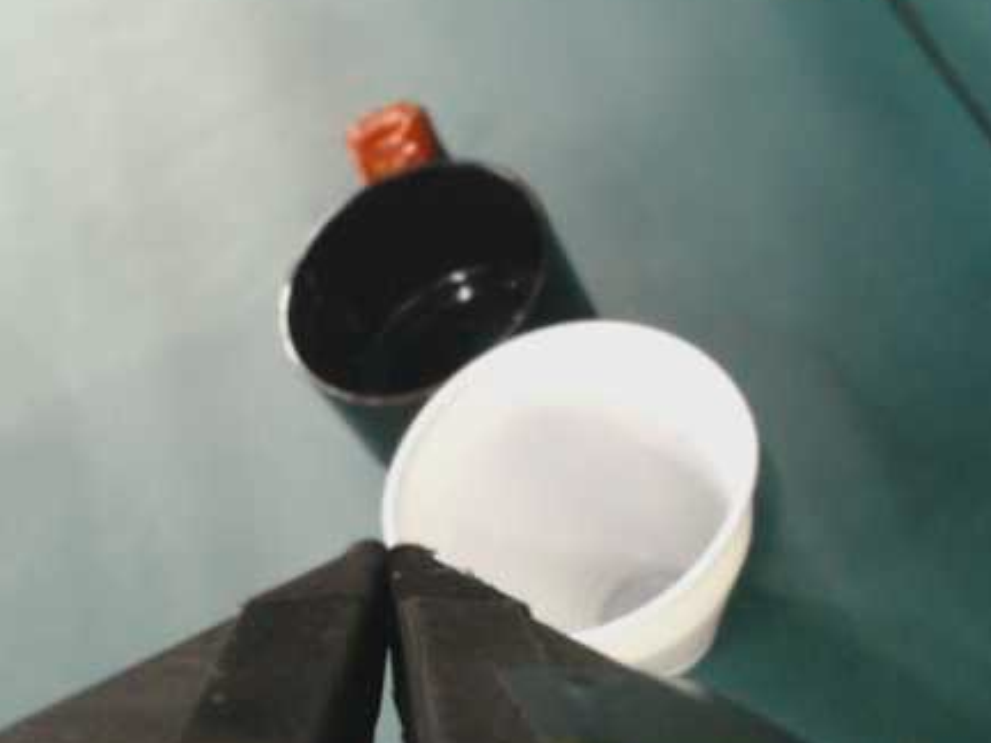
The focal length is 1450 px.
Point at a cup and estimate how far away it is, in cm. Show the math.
Position in the image: (443, 262)
Endpoints: (287, 352), (522, 184)
Size in pixels = √((522 − 287)² + (352 − 184)²) = 289 px
Actual size ≈ 7.1 cm
Depth = focal length × actual size ÷ size in pixels = 1450 × 7.1 ÷ 289 = 35.6 cm
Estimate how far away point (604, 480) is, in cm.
35.0
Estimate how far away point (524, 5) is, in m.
0.47
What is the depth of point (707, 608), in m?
0.31
